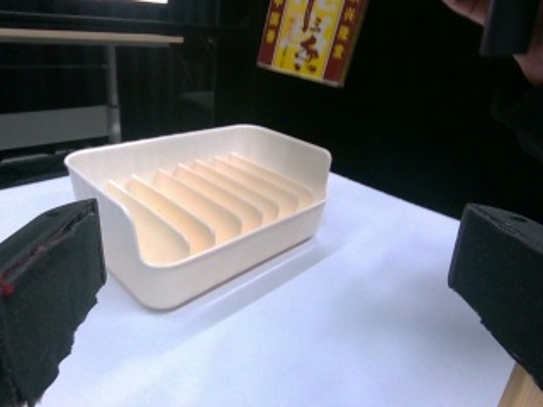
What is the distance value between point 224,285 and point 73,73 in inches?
74.29

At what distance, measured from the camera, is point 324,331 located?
11.35 inches

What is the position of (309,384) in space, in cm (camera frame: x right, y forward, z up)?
(2.5, 24.3, -11.8)

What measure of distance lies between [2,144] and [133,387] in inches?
67.82

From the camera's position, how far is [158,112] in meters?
2.487

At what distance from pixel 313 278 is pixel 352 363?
9.5 centimetres

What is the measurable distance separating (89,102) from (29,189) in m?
1.724

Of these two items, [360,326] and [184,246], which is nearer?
[184,246]

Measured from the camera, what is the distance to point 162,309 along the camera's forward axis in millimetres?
282

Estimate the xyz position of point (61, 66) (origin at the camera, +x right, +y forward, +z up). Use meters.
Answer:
(-1.027, 1.721, 0.670)

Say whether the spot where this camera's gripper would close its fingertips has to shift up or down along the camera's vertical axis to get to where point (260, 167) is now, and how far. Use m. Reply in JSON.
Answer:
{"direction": "up", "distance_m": 0.048}

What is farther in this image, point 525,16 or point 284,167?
point 284,167

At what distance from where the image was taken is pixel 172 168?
1.262ft

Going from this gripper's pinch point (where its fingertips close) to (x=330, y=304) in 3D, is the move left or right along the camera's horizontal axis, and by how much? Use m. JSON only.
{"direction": "right", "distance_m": 0.048}

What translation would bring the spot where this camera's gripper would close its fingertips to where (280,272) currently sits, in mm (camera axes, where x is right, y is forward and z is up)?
(8, 234, -57)

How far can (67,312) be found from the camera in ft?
0.231

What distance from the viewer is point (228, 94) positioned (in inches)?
60.40

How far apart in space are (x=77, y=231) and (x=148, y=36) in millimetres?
1361

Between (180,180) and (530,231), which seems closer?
(530,231)

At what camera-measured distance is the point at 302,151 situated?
412mm

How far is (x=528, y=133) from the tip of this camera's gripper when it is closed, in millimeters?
178

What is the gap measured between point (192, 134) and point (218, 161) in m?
0.043

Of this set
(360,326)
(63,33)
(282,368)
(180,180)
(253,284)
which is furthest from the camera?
(63,33)

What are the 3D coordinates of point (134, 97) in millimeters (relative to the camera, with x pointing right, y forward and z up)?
(-884, 2315, 685)

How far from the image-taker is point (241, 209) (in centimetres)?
32.8

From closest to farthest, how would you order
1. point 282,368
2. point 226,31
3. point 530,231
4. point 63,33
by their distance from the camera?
1. point 530,231
2. point 282,368
3. point 63,33
4. point 226,31

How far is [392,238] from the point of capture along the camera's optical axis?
43.6 cm
